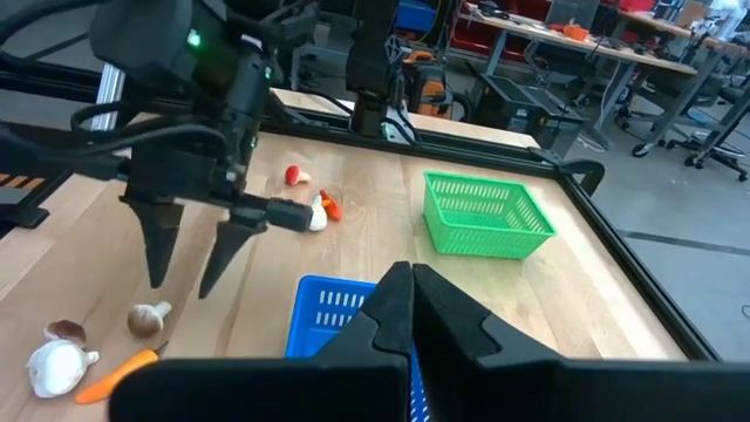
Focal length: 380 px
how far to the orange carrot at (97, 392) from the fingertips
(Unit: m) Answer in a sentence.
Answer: Distance from the claw tips to the orange carrot at (97, 392) is estimated at 0.286 meters.
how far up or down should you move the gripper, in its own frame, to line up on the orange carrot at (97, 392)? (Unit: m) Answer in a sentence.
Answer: The up/down move of the end effector in its own frame that lines it up with the orange carrot at (97, 392) is 0.158 meters down.
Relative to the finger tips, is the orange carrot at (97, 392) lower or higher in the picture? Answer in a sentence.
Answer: The orange carrot at (97, 392) is lower in the picture.
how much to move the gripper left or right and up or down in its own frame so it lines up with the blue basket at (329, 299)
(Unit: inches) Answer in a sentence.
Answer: The in-plane displacement from the gripper axis to the blue basket at (329, 299) amounts to 2.1 inches left and 5.3 inches down.
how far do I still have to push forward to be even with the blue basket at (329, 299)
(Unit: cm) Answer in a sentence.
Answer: The axial distance from the jaws to the blue basket at (329, 299) is 19.4 centimeters.
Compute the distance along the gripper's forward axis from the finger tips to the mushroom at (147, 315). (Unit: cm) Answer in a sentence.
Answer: The gripper's remaining advance to be level with the mushroom at (147, 315) is 16.5 centimeters.
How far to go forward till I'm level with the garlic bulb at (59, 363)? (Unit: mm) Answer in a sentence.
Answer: Along where the gripper points, the separation between its tips and the garlic bulb at (59, 363) is 110 millimeters.
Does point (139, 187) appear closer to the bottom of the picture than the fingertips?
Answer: No.
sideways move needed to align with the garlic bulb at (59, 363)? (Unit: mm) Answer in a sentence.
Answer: With respect to the gripper tips, the lateral displacement of the garlic bulb at (59, 363) is 228 millimeters left.
